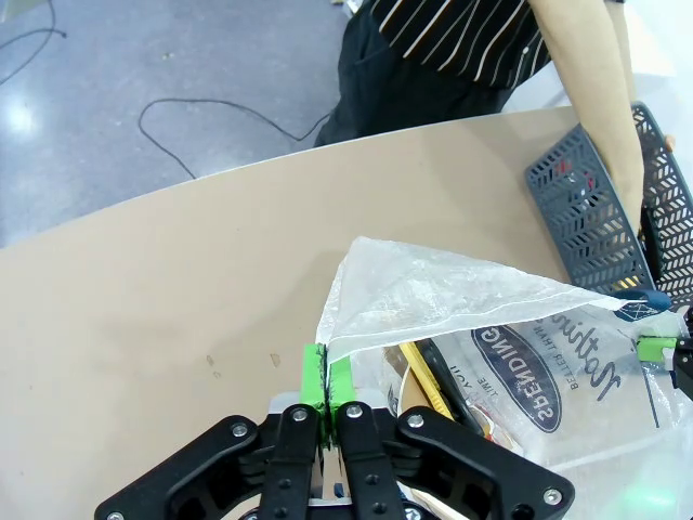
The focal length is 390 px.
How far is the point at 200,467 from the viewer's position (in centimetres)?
8.5

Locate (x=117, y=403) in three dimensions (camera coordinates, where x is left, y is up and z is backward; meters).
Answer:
(0.212, -0.111, -0.295)

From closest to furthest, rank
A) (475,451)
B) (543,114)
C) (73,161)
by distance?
1. (475,451)
2. (543,114)
3. (73,161)

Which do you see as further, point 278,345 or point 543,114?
point 543,114

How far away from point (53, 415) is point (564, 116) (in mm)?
771

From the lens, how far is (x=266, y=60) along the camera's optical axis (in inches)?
56.57

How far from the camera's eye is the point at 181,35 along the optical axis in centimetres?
136.0

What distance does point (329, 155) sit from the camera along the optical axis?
0.400 m

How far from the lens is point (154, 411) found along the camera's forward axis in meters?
0.303

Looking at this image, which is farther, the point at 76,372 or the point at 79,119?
the point at 79,119

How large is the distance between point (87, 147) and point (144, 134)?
0.241 meters

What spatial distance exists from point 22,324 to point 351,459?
371 mm

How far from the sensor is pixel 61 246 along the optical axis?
305 mm

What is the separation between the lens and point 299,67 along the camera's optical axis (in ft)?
4.815

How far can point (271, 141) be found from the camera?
1.370 meters

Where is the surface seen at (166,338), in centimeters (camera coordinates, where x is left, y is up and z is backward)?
(16.8, -5.3, -32.0)

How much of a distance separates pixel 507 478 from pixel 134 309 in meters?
0.335

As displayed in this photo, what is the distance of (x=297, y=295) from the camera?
361 mm

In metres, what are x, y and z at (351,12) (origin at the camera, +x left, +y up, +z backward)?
(0.014, 1.276, -1.573)

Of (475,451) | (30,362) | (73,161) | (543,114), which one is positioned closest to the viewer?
(475,451)

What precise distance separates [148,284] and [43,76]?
5.605 feet

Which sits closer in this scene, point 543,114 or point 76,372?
point 76,372

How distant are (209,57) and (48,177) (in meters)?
0.808
